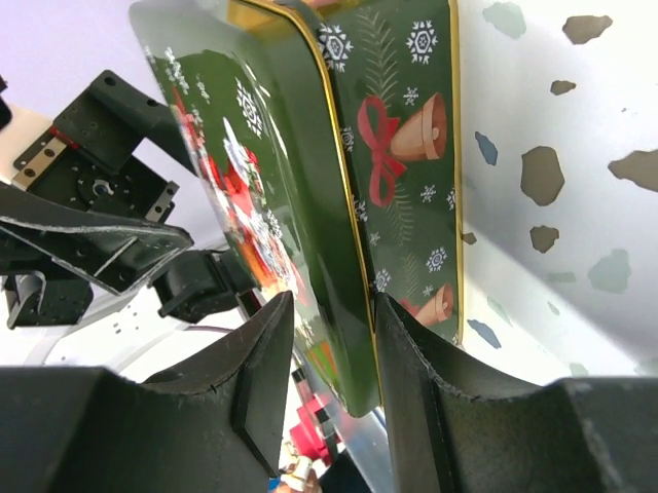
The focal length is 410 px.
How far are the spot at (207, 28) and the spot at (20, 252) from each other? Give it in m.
0.314 m or so.
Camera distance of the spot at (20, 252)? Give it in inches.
Around 12.9 in.
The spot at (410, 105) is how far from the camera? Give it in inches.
It's about 4.7 in away.
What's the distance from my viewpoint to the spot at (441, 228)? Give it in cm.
It's about 15.3 cm away.
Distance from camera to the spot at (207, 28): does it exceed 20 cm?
No
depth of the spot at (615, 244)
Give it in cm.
Its depth is about 10.5 cm.
